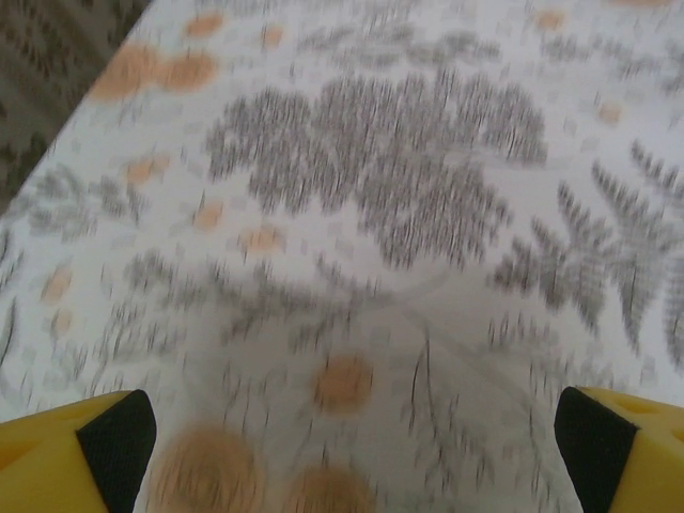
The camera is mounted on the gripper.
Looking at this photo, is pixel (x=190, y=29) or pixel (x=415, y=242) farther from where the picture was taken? pixel (x=190, y=29)
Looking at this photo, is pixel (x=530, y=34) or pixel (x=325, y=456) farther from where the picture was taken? pixel (x=530, y=34)
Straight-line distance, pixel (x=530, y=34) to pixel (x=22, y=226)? approx. 263 mm
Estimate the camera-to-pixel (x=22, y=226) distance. approx. 192 mm
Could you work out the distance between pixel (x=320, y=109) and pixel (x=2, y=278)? approx. 161 mm
